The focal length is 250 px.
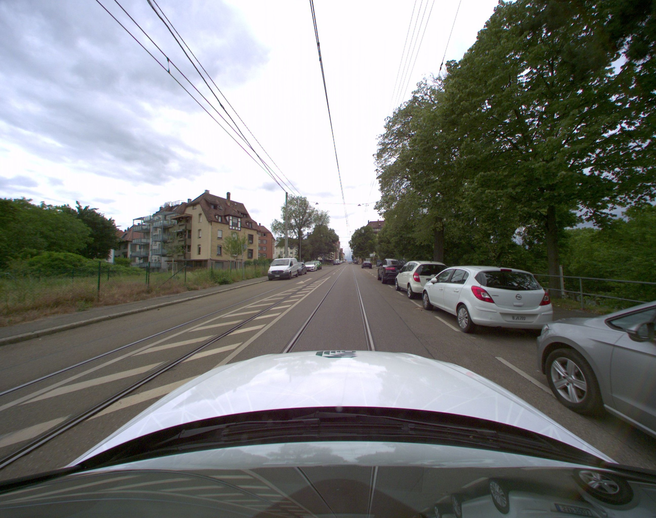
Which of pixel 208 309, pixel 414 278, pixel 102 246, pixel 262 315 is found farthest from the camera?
pixel 102 246

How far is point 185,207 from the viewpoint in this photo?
49.7m

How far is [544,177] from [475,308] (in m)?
4.05

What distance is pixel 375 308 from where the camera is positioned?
25.4 feet

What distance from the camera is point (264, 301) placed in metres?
9.32

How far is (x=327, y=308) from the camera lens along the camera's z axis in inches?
300

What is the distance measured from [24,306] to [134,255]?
6213 centimetres

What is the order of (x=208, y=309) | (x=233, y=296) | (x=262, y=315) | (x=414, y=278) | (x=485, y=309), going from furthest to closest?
(x=233, y=296) → (x=414, y=278) → (x=208, y=309) → (x=262, y=315) → (x=485, y=309)

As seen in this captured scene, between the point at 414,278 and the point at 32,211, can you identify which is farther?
the point at 32,211

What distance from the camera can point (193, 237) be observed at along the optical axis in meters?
47.6

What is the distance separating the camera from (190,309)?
7.99 metres

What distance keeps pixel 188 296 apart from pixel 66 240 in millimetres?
48962

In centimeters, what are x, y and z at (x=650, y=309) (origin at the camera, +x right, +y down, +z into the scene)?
(266, 43, 205)

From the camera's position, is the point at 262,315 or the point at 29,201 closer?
the point at 262,315

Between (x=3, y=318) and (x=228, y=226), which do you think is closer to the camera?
(x=3, y=318)

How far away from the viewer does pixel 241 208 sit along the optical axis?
56655 millimetres

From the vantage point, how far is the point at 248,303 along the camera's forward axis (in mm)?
8876

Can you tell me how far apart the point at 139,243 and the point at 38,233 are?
17718 millimetres

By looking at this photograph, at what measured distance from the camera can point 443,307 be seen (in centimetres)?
665

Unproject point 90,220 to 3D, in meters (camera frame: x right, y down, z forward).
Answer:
(-51.66, -7.88, 52.46)

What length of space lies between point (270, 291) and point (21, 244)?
141 feet

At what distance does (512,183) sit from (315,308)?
22.8 feet

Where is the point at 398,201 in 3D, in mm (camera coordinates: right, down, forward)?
(4578, -3827, 17130)
